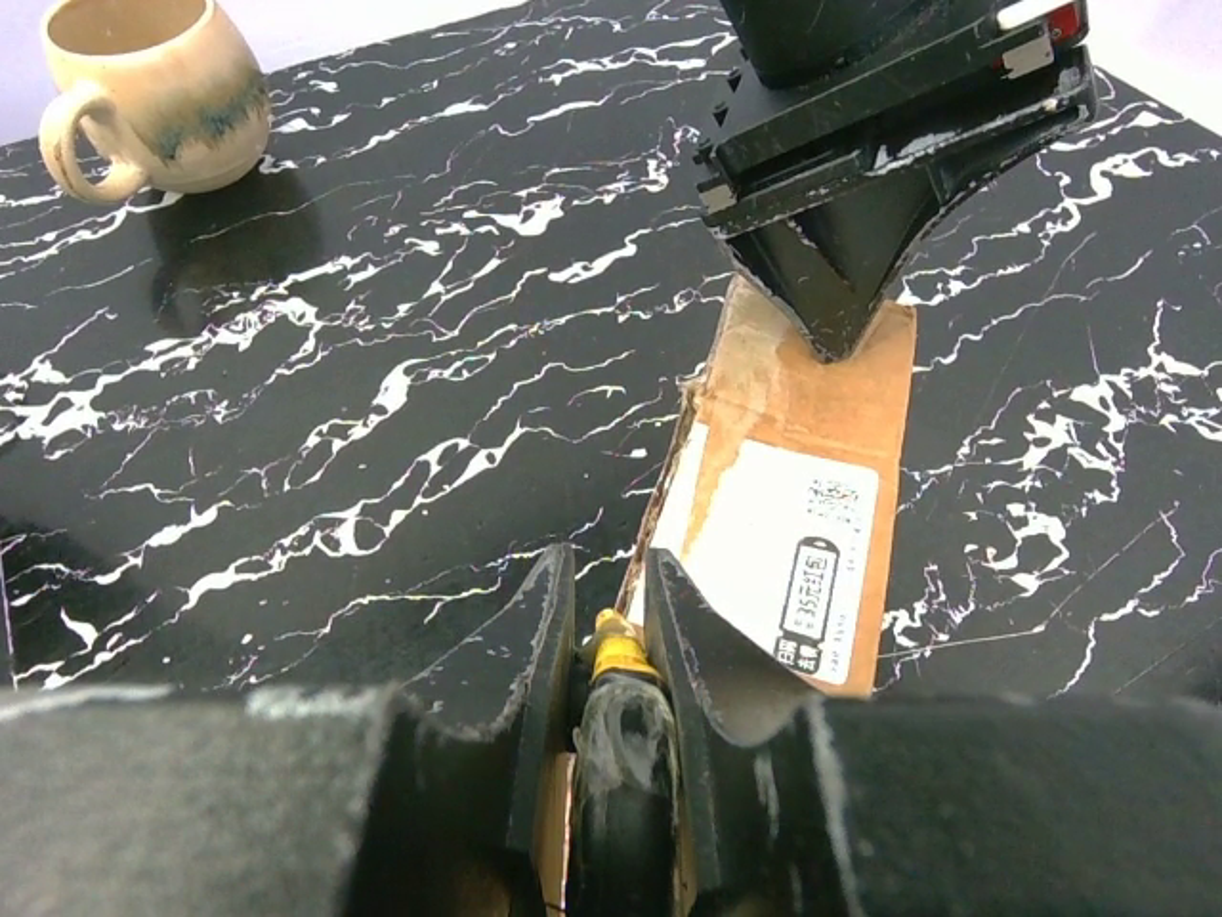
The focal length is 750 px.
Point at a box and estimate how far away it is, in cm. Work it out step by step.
Pixel: (778, 486)
Edge pixels: (665, 465), (896, 504)
Apparent size = √((896 − 665)² + (504 − 465)²) = 234 px
Real size ≈ 7.5 cm
Depth = focal length × real size ÷ apparent size = 750 × 7.5 ÷ 234 = 24.0 cm
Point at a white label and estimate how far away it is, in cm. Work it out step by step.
Pixel: (778, 553)
Edge pixels: (658, 526), (863, 579)
Apparent size = √((863 − 658)² + (579 − 526)²) = 212 px
Real size ≈ 6.3 cm
Depth = focal length × real size ÷ apparent size = 750 × 6.3 ÷ 212 = 22.3 cm
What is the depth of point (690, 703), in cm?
7.6
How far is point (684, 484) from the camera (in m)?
0.240
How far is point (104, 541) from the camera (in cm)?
31.3
